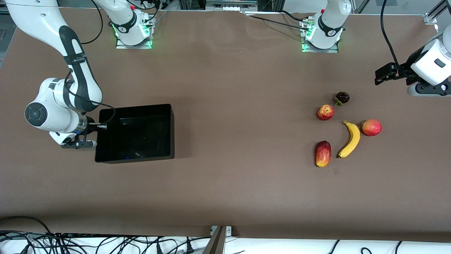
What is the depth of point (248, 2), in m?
2.212
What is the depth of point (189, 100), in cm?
115.9
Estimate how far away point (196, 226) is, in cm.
96.5
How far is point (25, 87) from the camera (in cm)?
118.1
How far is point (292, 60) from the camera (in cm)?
123.6
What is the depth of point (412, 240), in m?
0.963
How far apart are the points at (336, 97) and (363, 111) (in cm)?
14.6
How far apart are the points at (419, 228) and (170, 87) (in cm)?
129.0
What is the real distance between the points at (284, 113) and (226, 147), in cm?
33.8
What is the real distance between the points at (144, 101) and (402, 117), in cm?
128.3
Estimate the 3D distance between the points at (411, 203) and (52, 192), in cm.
157.5
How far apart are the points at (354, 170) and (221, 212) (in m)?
0.633
